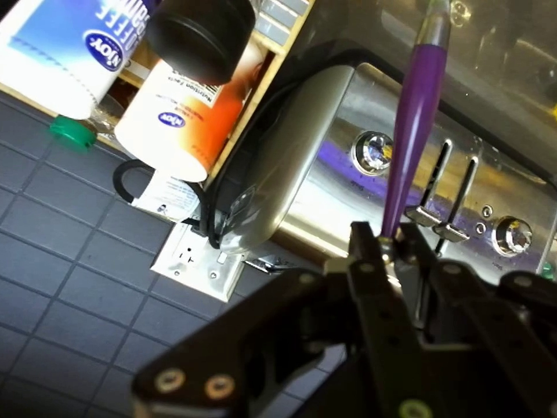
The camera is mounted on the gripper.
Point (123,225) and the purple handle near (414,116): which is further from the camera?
Point (123,225) is the farther one.
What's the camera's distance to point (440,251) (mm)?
388 mm or so.
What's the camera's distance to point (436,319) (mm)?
I'd estimate 125 mm.
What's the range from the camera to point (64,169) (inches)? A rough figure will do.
Around 23 in.
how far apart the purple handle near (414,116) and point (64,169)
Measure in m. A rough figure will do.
0.54 m
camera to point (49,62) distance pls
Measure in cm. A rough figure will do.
Roughly 29 cm.
